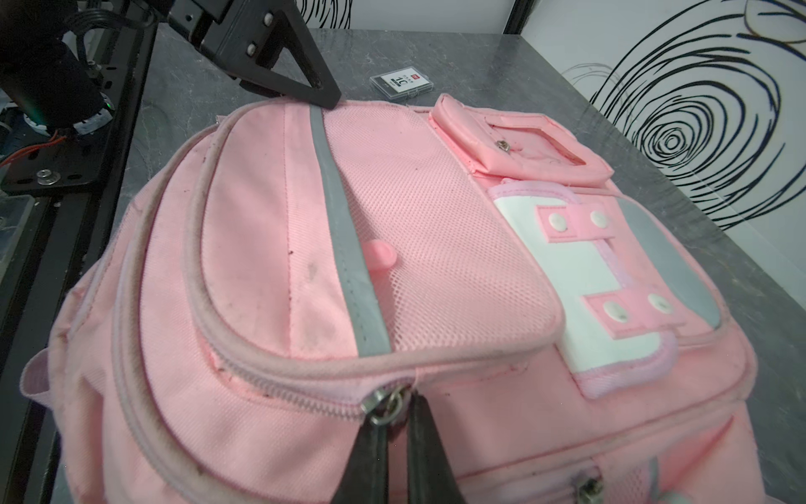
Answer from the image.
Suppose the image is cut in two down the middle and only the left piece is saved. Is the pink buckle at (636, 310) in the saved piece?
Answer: No.
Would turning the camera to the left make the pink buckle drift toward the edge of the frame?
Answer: Yes.
